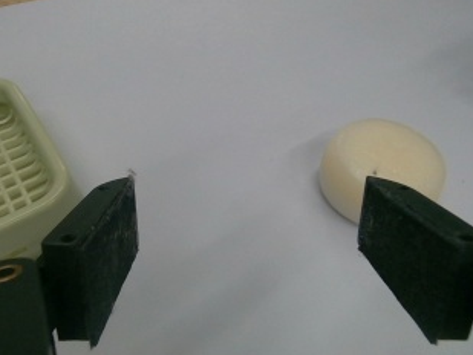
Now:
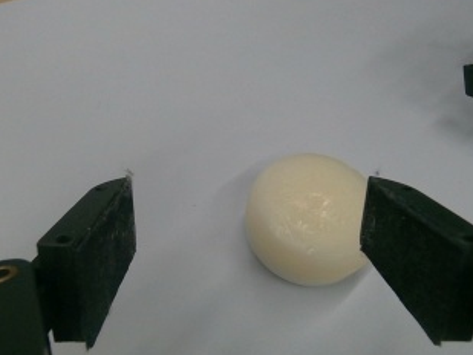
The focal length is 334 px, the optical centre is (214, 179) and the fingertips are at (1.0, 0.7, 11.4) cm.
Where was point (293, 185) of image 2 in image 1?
[367, 145]
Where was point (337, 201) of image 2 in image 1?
[407, 159]
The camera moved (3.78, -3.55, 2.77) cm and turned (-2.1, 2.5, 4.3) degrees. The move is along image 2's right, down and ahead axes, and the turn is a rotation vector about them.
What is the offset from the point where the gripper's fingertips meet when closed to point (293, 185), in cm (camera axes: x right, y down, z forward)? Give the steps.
In image 1: (367, 145)
Lens distortion: small
With the camera's turn undone = (367, 145) rotated by (2.1, -2.5, -4.3) degrees = (347, 123)
Disparity in y = 123 - 185 = -62 px
Pixels from centre = 123 - 179 = -56 px
Depth = (focal length * move down - pixels from centre * move ahead) / disparity = (334 * (-3.55) - (-56) * 2.77) / (-62) = (-1185.7 - (-155.12)) / (-62) = -1030.58 / (-62) = 16.6 cm
Right of the camera = (x - centre x) * depth / focal length = (293 - 214) * 16.6 / 334 = 3.9 cm
Down from the camera = (y - centre y) * depth / focal length = (185 - 179) * 16.6 / 334 = 0.3 cm
From the fingertips = (right, down, depth) - fingertips = (3.9, 0.3, 16.6) - (1.0, 0.7, 11.4) = (2.9, -0.4, 5.2) cm
Is that point where the fingertips would close? no
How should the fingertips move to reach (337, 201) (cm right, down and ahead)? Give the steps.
In image 1: (407, 159)
Lens distortion: small
With the camera's turn undone = (407, 159) rotated by (2.1, -2.5, -4.3) degrees = (386, 134)
Disparity in y = 134 - 201 = -67 px
Pixels from centre = 134 - 179 = -45 px
Depth = (focal length * move down - pixels from centre * move ahead) / disparity = (334 * (-3.55) - (-45) * 2.77) / (-67) = (-1185.7 - (-124.65)) / (-67) = -1061.05 / (-67) = 15.8 cm
Right of the camera = (x - centre x) * depth / focal length = (337 - 214) * 15.8 / 334 = 5.8 cm
Down from the camera = (y - centre y) * depth / focal length = (201 - 179) * 15.8 / 334 = 1.0 cm
From the fingertips = (right, down, depth) - fingertips = (5.8, 1.0, 15.8) - (1.0, 0.7, 11.4) = (4.8, 0.3, 4.4) cm
Is that point where the fingertips would close? no
